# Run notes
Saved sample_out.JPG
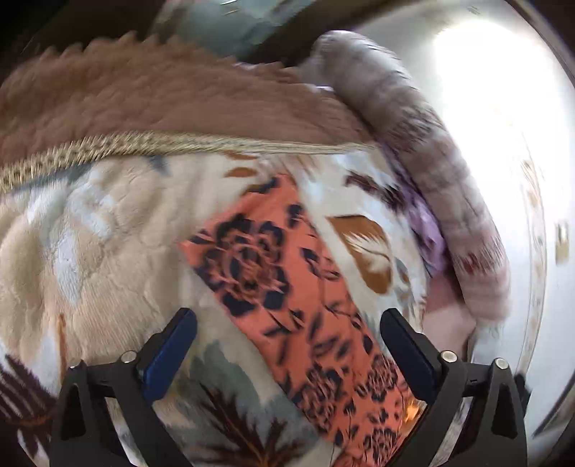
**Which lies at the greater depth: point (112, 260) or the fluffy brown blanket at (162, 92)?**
The fluffy brown blanket at (162, 92).

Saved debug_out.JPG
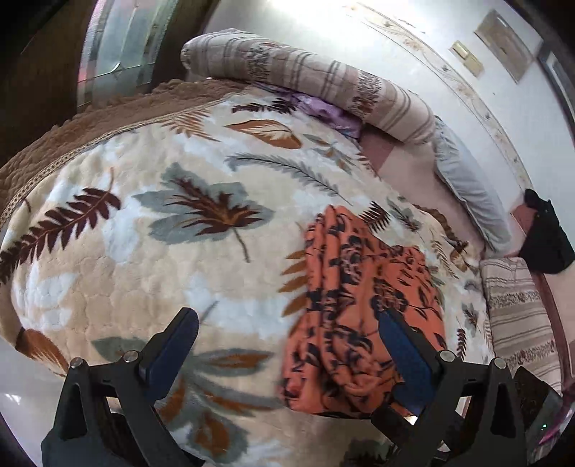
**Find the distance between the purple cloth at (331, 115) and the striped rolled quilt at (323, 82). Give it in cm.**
10.0cm.

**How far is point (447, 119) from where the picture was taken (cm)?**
64.5cm.

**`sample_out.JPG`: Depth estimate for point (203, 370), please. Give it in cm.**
9.3cm.

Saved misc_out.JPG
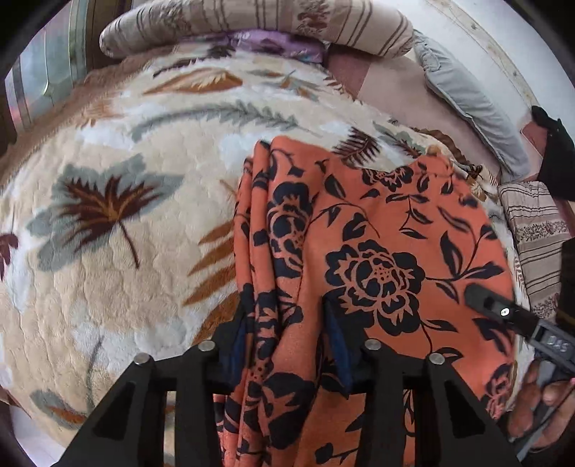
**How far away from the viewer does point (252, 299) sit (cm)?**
11.1cm.

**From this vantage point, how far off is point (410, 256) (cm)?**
14.9cm.

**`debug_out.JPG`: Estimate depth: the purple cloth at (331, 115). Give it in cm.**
50.8cm.

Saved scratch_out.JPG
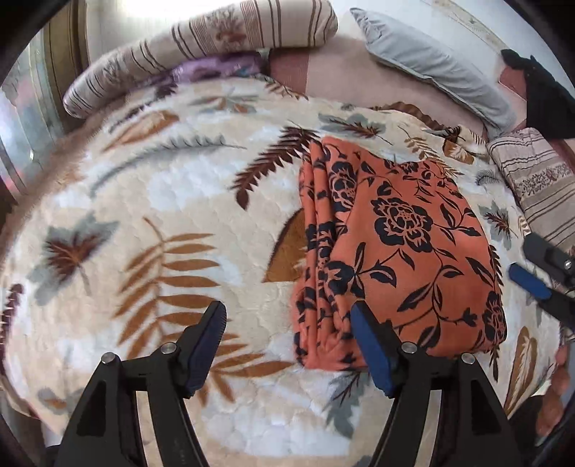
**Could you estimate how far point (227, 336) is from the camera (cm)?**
15.7cm.

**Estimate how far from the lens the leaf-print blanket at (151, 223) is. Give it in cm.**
20.4cm.

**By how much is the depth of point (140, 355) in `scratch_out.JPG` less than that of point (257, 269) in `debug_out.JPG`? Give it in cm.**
9.4cm.

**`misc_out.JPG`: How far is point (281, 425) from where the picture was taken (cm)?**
6.9cm.

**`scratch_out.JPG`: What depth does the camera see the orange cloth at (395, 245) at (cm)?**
17.4cm.

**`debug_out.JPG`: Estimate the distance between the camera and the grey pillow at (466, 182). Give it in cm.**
52.4cm.

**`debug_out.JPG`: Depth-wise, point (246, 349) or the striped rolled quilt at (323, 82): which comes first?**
Point (246, 349).

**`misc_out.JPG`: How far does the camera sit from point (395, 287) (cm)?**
13.1cm.

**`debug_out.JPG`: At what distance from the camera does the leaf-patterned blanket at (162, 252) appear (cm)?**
18.1cm.

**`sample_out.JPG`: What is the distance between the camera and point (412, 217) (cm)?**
40.5cm.

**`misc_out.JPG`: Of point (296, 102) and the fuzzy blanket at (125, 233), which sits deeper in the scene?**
Point (296, 102).

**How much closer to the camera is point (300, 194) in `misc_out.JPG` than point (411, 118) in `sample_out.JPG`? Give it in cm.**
14.4cm.

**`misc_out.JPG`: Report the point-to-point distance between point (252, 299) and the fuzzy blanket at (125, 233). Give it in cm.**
11.1cm.

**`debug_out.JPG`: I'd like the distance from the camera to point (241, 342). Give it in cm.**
17.2cm.

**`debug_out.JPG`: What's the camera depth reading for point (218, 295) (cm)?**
18.8cm.

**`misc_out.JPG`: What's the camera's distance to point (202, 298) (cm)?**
13.4cm.

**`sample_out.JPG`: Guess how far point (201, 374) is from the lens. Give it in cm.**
9.2cm.

